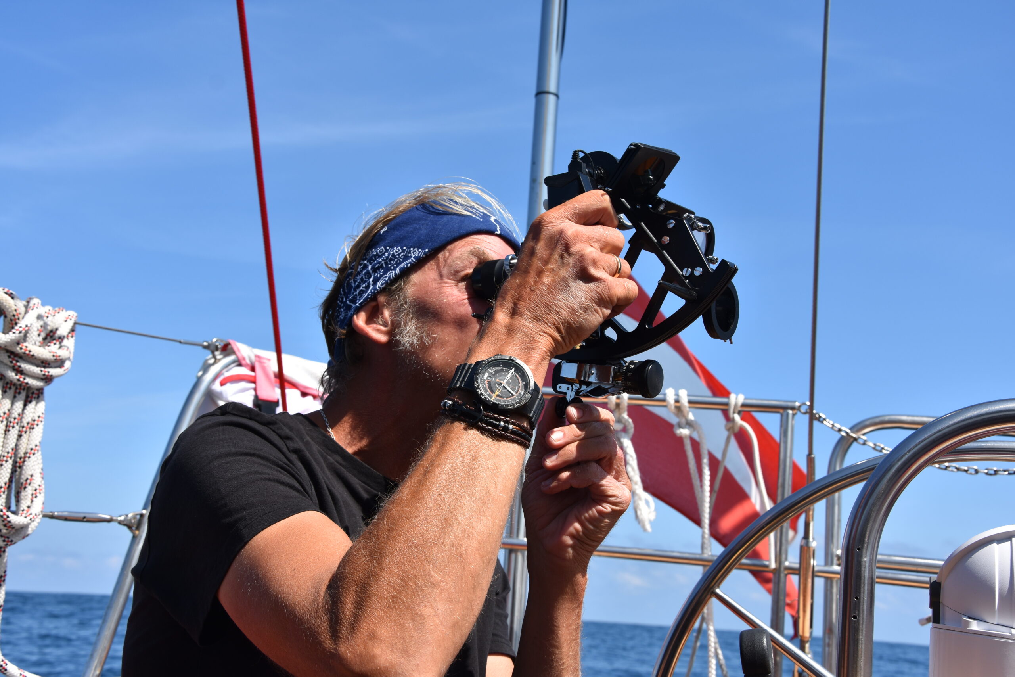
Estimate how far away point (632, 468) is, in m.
2.420
